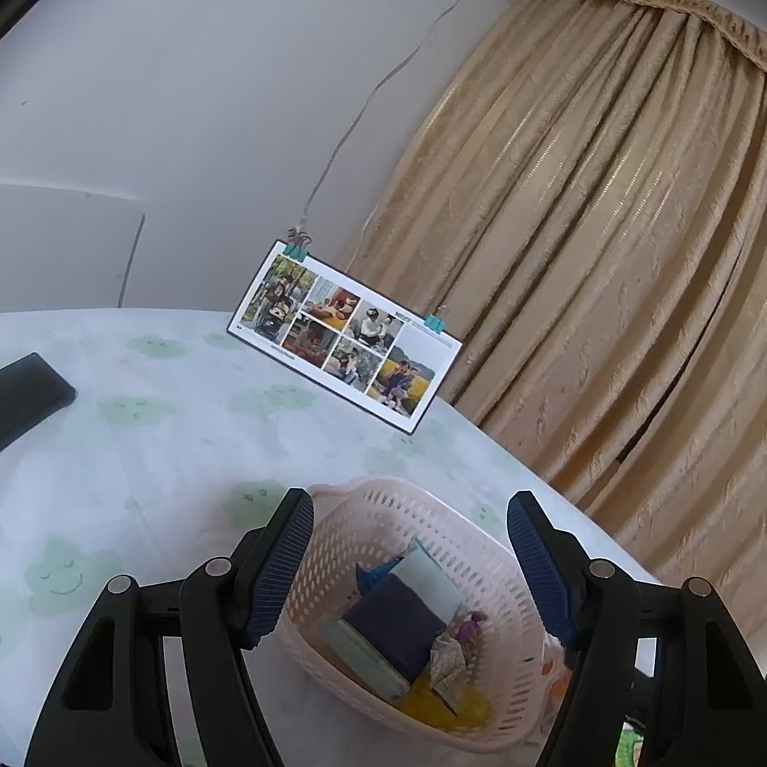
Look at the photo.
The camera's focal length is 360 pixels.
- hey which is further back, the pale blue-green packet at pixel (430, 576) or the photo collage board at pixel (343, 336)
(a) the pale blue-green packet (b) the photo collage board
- (b)
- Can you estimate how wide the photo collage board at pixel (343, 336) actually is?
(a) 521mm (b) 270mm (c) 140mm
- (c)
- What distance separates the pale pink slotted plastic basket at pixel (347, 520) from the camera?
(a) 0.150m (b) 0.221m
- (b)
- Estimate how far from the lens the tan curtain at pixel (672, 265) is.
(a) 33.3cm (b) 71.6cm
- (b)
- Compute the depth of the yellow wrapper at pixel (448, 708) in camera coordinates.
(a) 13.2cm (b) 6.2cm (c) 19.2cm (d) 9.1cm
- (a)
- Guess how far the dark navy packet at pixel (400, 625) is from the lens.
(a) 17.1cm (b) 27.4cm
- (a)
